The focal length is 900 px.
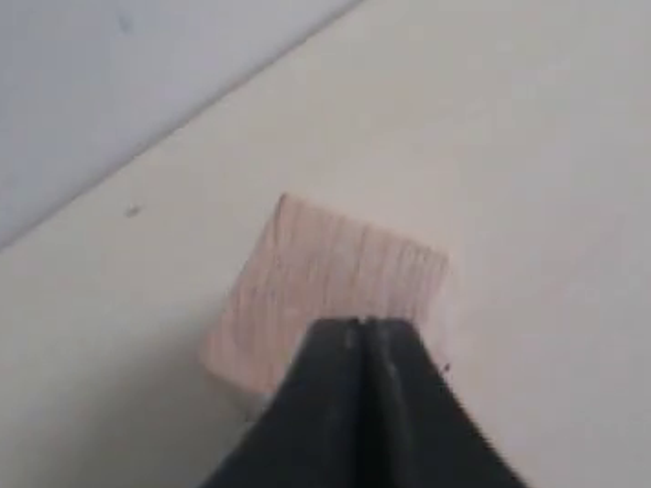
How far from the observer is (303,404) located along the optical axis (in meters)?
0.094

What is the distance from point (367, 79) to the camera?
25.0 centimetres

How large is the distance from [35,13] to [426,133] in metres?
0.103

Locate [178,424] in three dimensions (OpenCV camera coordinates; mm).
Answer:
(-34, 42, 220)

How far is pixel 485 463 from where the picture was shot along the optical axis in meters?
0.084

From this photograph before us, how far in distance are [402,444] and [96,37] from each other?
0.501 feet

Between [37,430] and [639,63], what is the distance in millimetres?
180

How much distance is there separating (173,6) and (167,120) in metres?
0.042

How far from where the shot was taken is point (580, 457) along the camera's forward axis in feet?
0.665

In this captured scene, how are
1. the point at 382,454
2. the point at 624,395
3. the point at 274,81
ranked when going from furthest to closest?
the point at 274,81
the point at 624,395
the point at 382,454

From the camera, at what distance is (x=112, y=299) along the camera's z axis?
0.236 metres

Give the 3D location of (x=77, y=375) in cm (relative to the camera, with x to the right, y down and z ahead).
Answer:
(-6.0, 3.2, 22.9)

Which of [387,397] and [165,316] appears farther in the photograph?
[165,316]

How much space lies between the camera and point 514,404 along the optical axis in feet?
0.687

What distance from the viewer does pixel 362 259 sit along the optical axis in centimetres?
18.4

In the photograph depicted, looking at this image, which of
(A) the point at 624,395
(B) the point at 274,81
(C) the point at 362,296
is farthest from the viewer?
(B) the point at 274,81

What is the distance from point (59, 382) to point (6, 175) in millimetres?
53

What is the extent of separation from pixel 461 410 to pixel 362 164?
5.93 inches

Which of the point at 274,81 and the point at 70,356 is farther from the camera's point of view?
the point at 274,81

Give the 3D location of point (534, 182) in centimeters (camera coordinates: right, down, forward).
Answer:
(5.4, -1.6, 23.0)

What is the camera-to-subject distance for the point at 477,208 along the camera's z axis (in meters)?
0.230

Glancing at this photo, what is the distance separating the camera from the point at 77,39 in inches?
8.16

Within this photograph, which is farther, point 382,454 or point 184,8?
point 184,8
